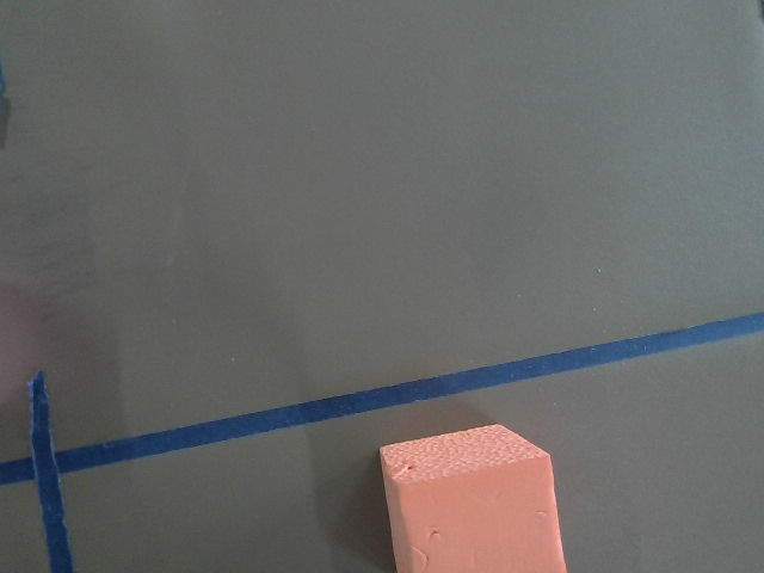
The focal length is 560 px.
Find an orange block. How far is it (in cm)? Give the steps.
Location: (470, 492)
Opposite edges: (390, 517), (554, 495)
Size in pixels = sqrt((554 - 390)**2 + (517 - 495)**2) = 165 px
Physical size ~ 6.3 cm
Depth = focal length * physical size / size in pixels = 560 * 6.3 / 165 = 21.4 cm
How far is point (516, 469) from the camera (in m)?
0.209
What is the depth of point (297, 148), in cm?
26.5
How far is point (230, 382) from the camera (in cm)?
25.4
